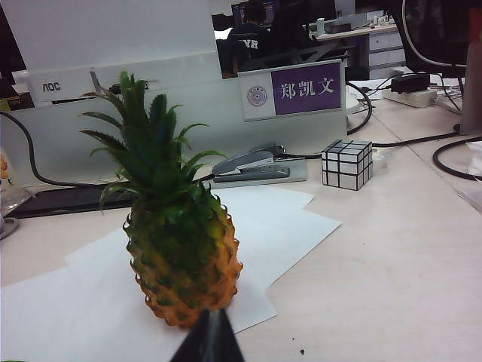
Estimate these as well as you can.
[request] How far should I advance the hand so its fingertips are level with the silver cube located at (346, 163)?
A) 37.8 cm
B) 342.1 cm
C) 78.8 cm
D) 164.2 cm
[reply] A
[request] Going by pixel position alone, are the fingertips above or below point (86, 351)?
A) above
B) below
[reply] A
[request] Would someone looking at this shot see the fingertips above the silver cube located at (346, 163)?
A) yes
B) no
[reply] B
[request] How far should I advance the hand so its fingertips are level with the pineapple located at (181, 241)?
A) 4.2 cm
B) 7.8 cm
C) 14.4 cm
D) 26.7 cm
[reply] C
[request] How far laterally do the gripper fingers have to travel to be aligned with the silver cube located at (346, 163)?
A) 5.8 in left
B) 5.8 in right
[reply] B
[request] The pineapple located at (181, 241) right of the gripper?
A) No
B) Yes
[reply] A
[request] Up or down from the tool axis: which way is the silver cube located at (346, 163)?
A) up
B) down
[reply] B
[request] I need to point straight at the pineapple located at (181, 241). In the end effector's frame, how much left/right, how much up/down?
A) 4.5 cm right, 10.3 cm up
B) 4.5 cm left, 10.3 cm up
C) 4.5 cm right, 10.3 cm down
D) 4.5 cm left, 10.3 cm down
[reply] D
